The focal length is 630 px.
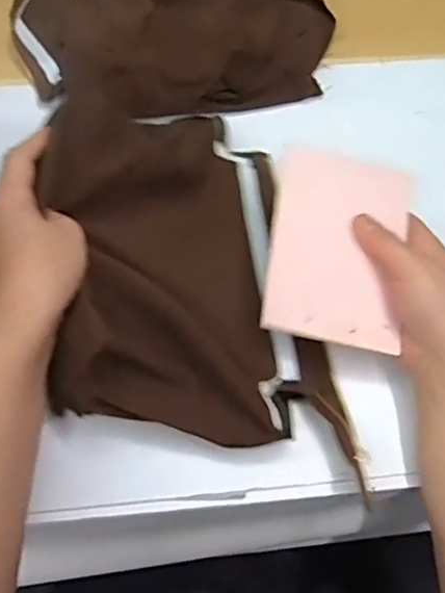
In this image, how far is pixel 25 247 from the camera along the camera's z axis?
0.396 metres

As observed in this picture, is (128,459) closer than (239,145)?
Yes

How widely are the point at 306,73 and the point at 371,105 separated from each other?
74 millimetres

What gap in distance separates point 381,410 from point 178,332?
0.163 m

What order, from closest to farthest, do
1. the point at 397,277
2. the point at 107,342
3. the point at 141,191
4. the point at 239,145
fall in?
1. the point at 107,342
2. the point at 397,277
3. the point at 141,191
4. the point at 239,145

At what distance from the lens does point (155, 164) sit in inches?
20.09

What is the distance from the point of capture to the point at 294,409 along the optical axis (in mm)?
466

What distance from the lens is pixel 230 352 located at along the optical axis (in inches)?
17.84

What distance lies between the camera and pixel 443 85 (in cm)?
63.6

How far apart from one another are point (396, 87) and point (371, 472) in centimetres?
39.1

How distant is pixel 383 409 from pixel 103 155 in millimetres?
283

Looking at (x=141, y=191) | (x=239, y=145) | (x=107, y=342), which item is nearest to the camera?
(x=107, y=342)

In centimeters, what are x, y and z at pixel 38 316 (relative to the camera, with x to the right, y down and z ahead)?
(-10.9, 1.2, 38.1)

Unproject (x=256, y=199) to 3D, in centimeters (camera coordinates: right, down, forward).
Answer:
(2.9, -8.5, 54.8)

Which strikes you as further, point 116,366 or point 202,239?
point 202,239

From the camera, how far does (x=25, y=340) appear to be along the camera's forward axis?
0.374m

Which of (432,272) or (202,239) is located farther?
(202,239)

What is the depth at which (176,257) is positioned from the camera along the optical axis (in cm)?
48.8

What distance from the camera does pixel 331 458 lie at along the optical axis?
453 millimetres

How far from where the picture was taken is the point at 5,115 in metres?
0.607

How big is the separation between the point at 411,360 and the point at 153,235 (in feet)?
0.692

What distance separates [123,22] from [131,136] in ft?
0.408

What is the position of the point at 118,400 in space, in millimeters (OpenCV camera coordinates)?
(-66, 65, 406)
